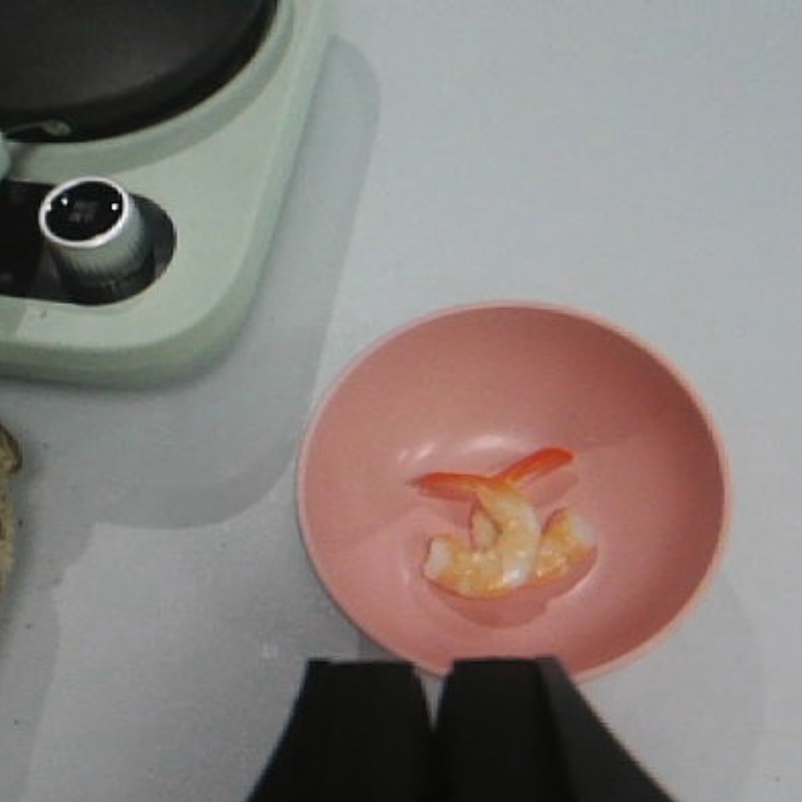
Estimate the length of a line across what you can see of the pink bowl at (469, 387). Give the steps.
Real span: about 13.3 cm
Edge pixels: (297, 483), (725, 495)
Span in pixels = sqrt((725 - 297)^2 + (495 - 483)^2) = 428 px
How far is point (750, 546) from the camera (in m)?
0.362
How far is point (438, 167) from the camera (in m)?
0.450
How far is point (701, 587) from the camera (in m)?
0.293
